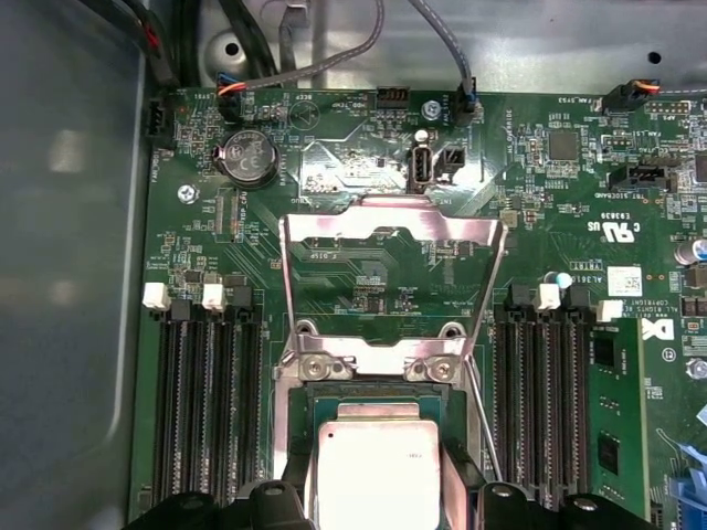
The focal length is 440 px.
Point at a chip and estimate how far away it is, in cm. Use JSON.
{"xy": [563, 140], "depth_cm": 17.1}
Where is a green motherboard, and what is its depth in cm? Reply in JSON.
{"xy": [544, 157], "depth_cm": 17.1}
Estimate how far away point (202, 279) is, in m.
0.167
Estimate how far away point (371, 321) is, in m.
0.165
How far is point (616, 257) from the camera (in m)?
0.167
